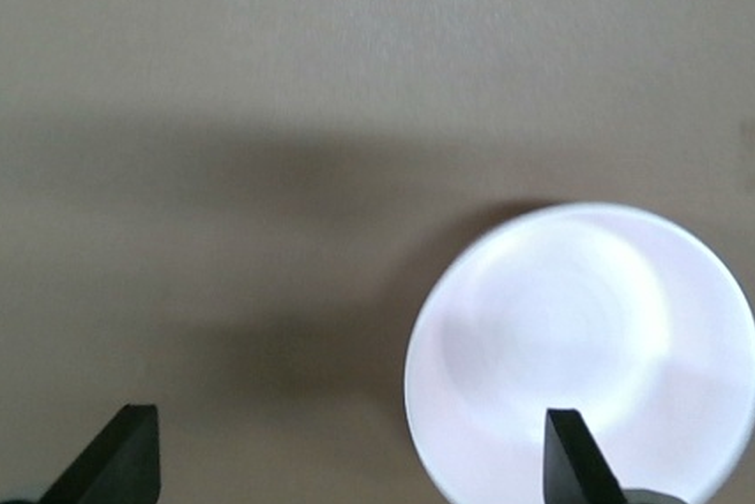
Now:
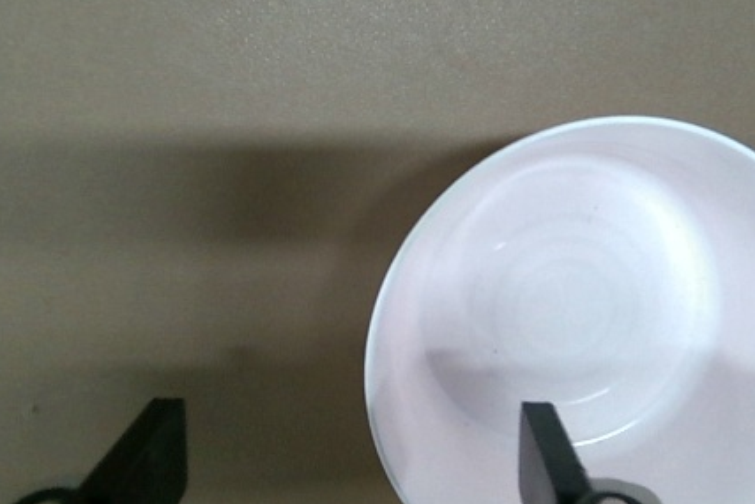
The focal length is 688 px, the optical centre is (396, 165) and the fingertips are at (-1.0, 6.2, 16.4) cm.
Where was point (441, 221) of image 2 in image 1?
[466, 261]
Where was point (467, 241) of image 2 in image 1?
[484, 274]
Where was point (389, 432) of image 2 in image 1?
[415, 407]
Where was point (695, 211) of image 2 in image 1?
[658, 270]
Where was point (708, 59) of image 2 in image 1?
[680, 155]
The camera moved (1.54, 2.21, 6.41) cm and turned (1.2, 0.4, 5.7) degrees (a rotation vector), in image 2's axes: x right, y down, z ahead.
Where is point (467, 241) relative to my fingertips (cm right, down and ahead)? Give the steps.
Same point in image 1: (484, 274)
Lens distortion: small
With the camera's turn undone = (484, 274) rotated by (-1.2, -0.4, -5.7) degrees = (491, 280)
Disparity in y = 280 − 241 = 39 px
Pixels from centre = 280 − 165 = 115 px
Depth = (focal length × move down − pixels from centre × move ahead) ÷ disparity = (688 × 2.21 − 115 × 6.41) ÷ 39 = (1520.48 − 737.15) ÷ 39 = 783.33 ÷ 39 = 20.1 cm
Right of the camera = (x − centre x) × depth ÷ focal length = (467 − 396) × 20.1 ÷ 688 = 2.1 cm
Down from the camera = (y − centre y) × depth ÷ focal length = (241 − 165) × 20.1 ÷ 688 = 2.2 cm
From the fingertips = (right, down, depth) − fingertips = (2.1, 2.2, 20.1) − (-1.0, 6.2, 16.4) = (3.1, -4.0, 3.7) cm
Is that point where the fingertips would close? no
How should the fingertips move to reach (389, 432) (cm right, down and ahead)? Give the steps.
Same point in image 1: (415, 407)
Lens distortion: small
With the camera's turn undone = (415, 407) rotated by (-1.2, -0.4, -5.7) degrees = (435, 420)
Disparity in x = 435 − 389 = 46 px
Pixels from centre = 435 − 396 = 39 px
Depth = (focal length × move right − pixels from centre × move ahead) ÷ disparity = (688 × 1.54 − 39 × 6.41) ÷ 46 = (1059.52 − 249.99) ÷ 46 = 809.53 ÷ 46 = 17.6 cm
Right of the camera = (x − centre x) × depth ÷ focal length = (389 − 396) × 17.6 ÷ 688 = -0.2 cm
Down from the camera = (y − centre y) × depth ÷ focal length = (432 − 165) × 17.6 ÷ 688 = 6.8 cm
From the fingertips = (right, down, depth) − fingertips = (-0.2, 6.8, 17.6) − (-1.0, 6.2, 16.4) = (0.8, 0.6, 1.2) cm
Is that point where the fingertips would close? maybe
